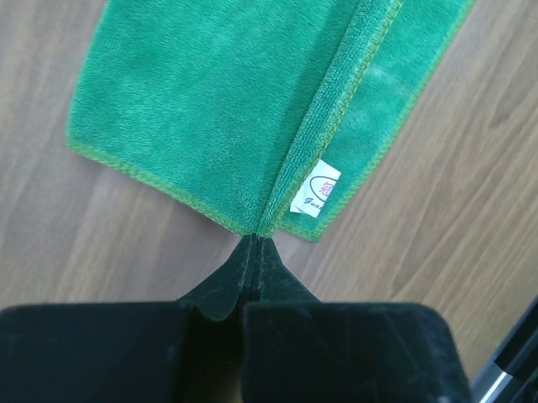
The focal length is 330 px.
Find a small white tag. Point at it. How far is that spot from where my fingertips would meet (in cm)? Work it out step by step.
Where the fingertips would meet: at (258, 242), depth ≈ 14.9 cm
Small white tag: at (311, 197), depth ≈ 16.9 cm
Ahead = object depth - fingertip depth = 16.9 - 14.9 = 2.0 cm
Right of the fingertips ≈ 2.6 cm
Down from the fingertips ≈ -2.1 cm
Total distance = √(ahead² + right² + down²) = √(2.0² + 2.6² + (-2.1)²) = 3.9 cm
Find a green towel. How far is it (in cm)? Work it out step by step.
Position in the image: (215, 101)
Edge pixels: (70, 120), (403, 120)
Span in pixels = 403 - 70 = 333 px
Physical span ≈ 17.0 cm
Depth = focal length × physical span / span in pixels = 330 × 17.0 / 333 = 16.8 cm
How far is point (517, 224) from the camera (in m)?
0.216
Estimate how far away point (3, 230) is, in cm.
17.5
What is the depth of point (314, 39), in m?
0.156
